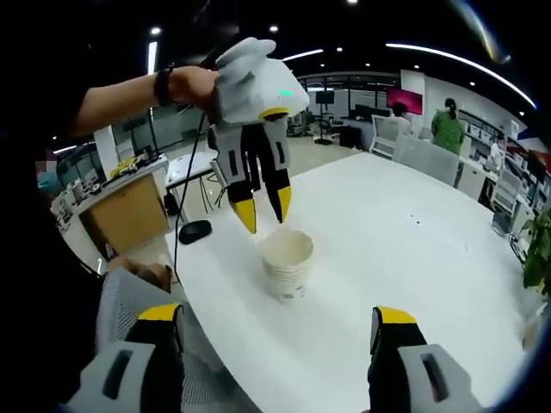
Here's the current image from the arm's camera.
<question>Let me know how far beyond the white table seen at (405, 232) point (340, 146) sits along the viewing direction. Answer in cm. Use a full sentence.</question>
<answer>The camera's distance to point (340, 146) is greater than its distance to the white table seen at (405, 232) by 325 cm.</answer>
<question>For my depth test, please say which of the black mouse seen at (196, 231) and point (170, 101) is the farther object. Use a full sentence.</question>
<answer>Comparing how far the black mouse seen at (196, 231) and point (170, 101) are from the camera, the farther is the black mouse seen at (196, 231).</answer>
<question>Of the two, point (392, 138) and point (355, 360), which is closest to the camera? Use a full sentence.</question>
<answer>Measured from the camera, the closer of point (392, 138) and point (355, 360) is point (355, 360).</answer>
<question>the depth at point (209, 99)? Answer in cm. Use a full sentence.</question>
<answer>Point (209, 99) appears at a camera distance of 15 cm.</answer>
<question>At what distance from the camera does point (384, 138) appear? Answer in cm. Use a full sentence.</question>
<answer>The camera sees point (384, 138) at a depth of 142 cm.</answer>
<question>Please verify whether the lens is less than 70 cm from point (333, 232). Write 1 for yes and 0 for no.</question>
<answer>1</answer>
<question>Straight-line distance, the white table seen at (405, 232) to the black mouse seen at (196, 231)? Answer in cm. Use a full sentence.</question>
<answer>The 3D distance between the white table seen at (405, 232) and the black mouse seen at (196, 231) comes to 57 cm.</answer>
